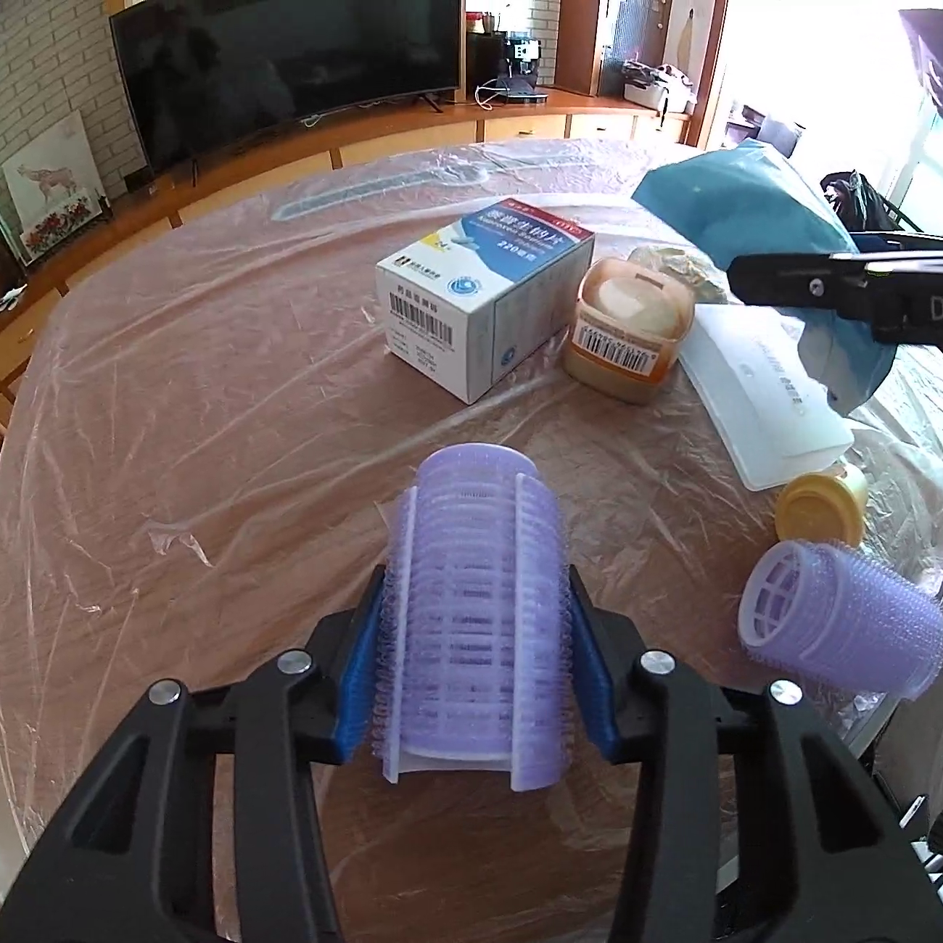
the large purple hair roller width (real): 0.040 meters.
depth of the small yellow bottle: 0.115 meters.
the large purple hair roller at (476, 603) ↔ the white flat pack at (764, 391) distance: 0.134 meters.
Euclidean distance the plastic-covered table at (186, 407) to the barcode at (616, 348): 0.174 meters.
